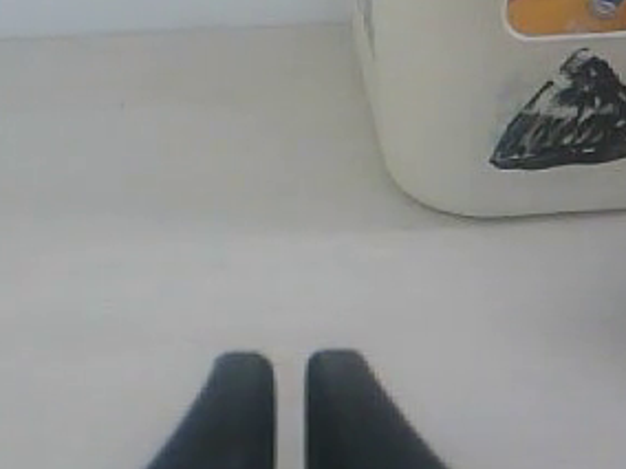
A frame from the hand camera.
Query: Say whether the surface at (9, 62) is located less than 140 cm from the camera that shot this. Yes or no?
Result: Yes
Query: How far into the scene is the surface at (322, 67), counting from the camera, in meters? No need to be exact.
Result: 0.63 m
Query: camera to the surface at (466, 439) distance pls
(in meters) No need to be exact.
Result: 0.37 m
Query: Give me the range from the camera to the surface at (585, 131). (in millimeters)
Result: 453 mm
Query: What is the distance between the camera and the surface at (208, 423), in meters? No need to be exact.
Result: 0.10 m
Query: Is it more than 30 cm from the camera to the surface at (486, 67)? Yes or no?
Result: Yes
